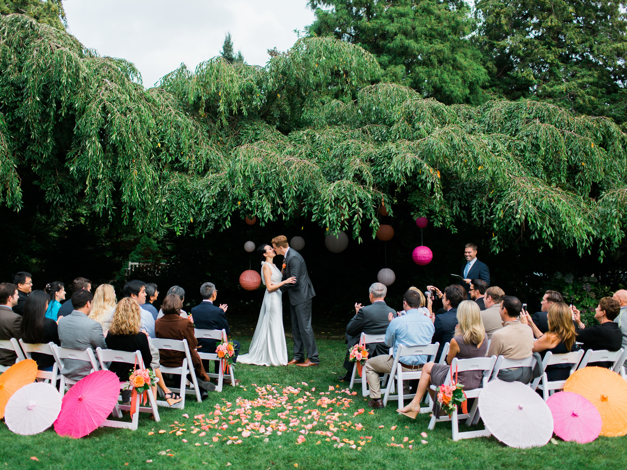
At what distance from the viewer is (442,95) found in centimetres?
1818

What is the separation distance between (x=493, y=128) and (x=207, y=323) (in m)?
7.14

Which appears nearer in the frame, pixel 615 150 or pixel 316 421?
pixel 316 421

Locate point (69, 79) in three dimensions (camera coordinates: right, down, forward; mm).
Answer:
(-4109, -2606, 8061)

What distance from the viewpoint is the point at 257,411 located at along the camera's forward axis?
199 inches

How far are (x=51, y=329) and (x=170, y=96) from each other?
6.51 metres

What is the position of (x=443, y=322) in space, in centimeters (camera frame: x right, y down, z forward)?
(142, 96, 526)

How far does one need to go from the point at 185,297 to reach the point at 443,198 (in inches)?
373

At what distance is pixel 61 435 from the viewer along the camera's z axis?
13.7ft

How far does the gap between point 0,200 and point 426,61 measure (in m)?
15.2

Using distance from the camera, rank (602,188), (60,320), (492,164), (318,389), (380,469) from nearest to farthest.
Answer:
(380,469)
(60,320)
(318,389)
(492,164)
(602,188)

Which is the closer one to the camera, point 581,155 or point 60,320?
point 60,320

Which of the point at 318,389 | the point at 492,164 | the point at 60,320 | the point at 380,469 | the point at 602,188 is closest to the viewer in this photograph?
the point at 380,469

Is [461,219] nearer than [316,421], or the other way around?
[316,421]

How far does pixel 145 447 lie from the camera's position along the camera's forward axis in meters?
4.05

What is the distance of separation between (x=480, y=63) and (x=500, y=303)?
15.7 m

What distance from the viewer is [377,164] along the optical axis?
8.70 m

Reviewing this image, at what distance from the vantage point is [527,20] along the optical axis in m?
18.7

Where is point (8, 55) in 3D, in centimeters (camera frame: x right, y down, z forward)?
(-528, -311, 829)

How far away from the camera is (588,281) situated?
9.68m

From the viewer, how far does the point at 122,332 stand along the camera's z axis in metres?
4.52

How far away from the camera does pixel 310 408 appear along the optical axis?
17.1 ft

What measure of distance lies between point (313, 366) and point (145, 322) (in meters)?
2.79
